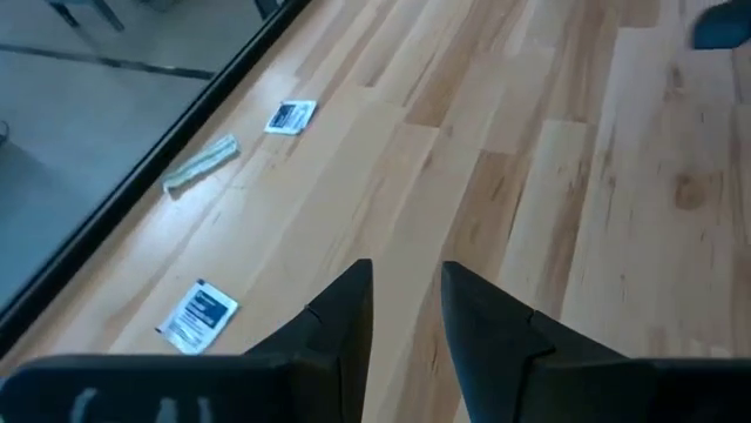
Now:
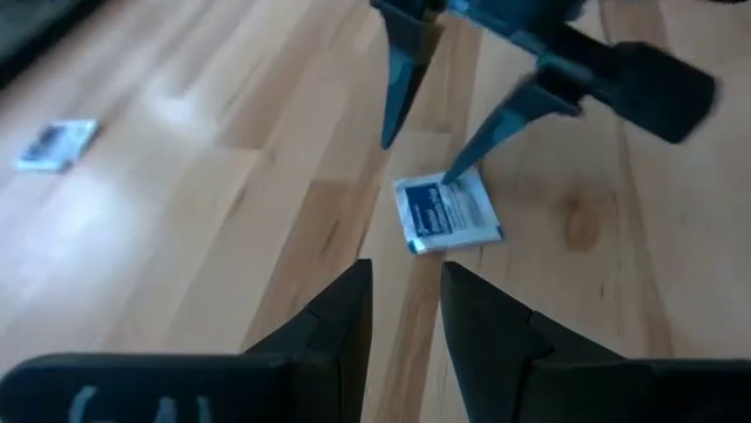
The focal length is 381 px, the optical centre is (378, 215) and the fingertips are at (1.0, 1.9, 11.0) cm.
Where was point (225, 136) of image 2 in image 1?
[412, 117]
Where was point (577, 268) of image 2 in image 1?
[683, 222]
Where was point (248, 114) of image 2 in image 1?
[427, 100]
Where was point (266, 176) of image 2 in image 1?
[446, 149]
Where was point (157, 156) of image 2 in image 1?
[363, 130]
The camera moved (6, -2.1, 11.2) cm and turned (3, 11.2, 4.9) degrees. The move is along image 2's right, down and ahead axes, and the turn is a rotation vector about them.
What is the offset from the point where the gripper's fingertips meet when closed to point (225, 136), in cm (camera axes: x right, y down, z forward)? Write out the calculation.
Same point in image 1: (412, 117)
Lens distortion: small
With the camera's turn undone = (412, 117) rotated by (-3, -11.2, -4.9) degrees = (330, 138)
Disparity in x = 330 − 225 = 105 px
Pixels from centre = 330 − 378 = -48 px
Depth = (focal length × move right − pixels from centre × move ahead) / disparity = (381 × 6 − (-48) × 11.2) / 105 = (2286 − (-537.6)) / 105 = 2823.6 / 105 = 26.9 cm
Right of the camera = (x − centre x) × depth / focal length = (225 − 378) × 26.9 / 381 = -10.8 cm
Down from the camera = (y − centre y) × depth / focal length = (136 − 215) × 26.9 / 381 = -5.6 cm
From the fingertips = (right, down, depth) − fingertips = (-10.8, -5.6, 26.9) − (1.0, 1.9, 11.0) = (-11.8, -7.5, 15.9) cm
Would closing now pinch that exact spot? no
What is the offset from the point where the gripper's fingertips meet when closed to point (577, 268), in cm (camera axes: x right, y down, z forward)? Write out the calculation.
Same point in image 1: (683, 222)
Lens distortion: small
With the camera's turn undone = (683, 222) rotated by (-3, -11.2, -4.9) degrees = (577, 220)
Disparity in y = 220 − 268 = -48 px
Pixels from centre = 220 − 215 = 5 px
Depth = (focal length × move down − pixels from centre × move ahead) / disparity = (381 × (-2.1) − 5 × 11.2) / (-48) = (-800.1 − 56) / (-48) = -856.1 / (-48) = 17.8 cm
Right of the camera = (x − centre x) × depth / focal length = (577 − 378) × 17.8 / 381 = 9.3 cm
Down from the camera = (y − centre y) × depth / focal length = (268 − 215) × 17.8 / 381 = 2.5 cm
From the fingertips = (right, down, depth) − fingertips = (9.3, 2.5, 17.8) − (1.0, 1.9, 11.0) = (8.3, 0.6, 6.8) cm
Would closing now pinch that exact spot? no
